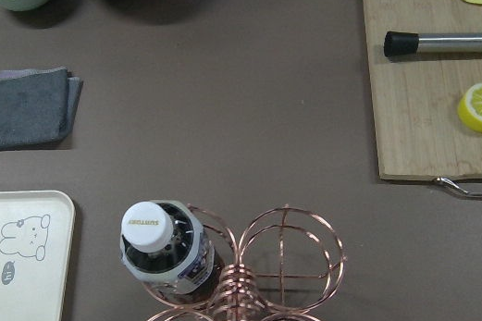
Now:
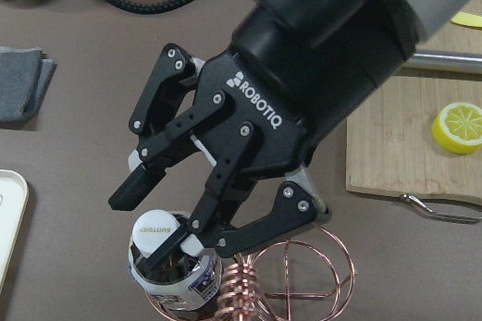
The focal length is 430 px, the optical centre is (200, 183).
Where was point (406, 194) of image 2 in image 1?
[439, 177]
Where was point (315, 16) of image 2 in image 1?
moved
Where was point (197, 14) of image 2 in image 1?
[213, 17]
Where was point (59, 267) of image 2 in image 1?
[114, 279]
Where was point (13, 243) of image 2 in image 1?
[67, 260]
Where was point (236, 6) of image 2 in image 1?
[250, 5]
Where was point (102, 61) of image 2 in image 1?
[126, 74]
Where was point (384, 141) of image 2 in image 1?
[412, 127]
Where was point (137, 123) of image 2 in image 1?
moved
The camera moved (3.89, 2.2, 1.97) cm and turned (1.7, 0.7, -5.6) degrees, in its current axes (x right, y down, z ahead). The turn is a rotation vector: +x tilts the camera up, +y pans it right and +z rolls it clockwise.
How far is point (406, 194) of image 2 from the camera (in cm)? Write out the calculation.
Same point in image 1: (439, 177)
Lens distortion: small
Corrected for the turn = (439, 177) rotated by (-1.7, -0.7, 5.6) degrees = (431, 213)
Disparity in x = 431 - 406 = 25 px
Pixels from centre = 431 - 200 = 231 px
Depth = (focal length * move right - pixels from centre * move ahead) / disparity = (430 * 3.89 - 231 * 1.97) / 25 = (1672.7 - 455.07) / 25 = 1217.63 / 25 = 48.7 cm
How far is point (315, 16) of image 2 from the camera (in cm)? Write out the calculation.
Same point in image 1: it moved, so can't triangulate
Estimated depth ≈ 17.1 cm
